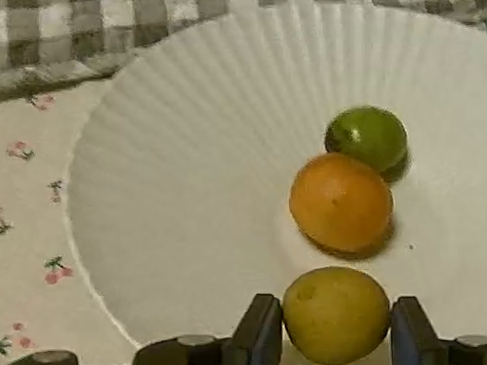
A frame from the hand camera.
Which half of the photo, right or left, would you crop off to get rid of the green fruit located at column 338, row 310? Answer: right
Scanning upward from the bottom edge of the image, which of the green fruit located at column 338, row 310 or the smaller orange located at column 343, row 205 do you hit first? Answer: the green fruit
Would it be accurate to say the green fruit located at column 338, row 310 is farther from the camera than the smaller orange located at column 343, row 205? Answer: no
